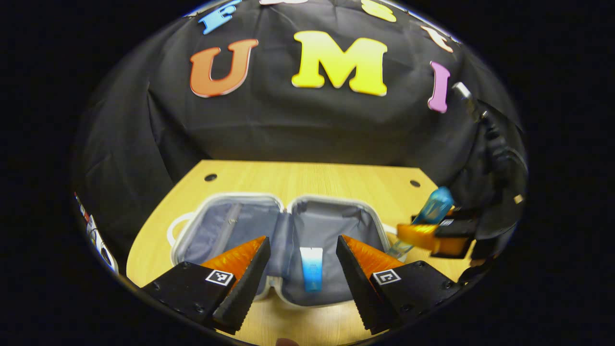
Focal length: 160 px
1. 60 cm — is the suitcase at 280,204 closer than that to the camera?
yes
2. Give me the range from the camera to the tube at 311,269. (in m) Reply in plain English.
The camera sees the tube at 311,269 at a depth of 0.234 m.
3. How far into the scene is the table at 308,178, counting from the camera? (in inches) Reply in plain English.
The table at 308,178 lies at roughly 20.8 in from the camera.
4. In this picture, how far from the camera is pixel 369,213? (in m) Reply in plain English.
From the lens, pixel 369,213 is about 0.330 m away.
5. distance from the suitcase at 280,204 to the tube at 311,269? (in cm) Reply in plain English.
As the crow flies, the suitcase at 280,204 to the tube at 311,269 is 16.4 cm.
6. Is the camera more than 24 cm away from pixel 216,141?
yes
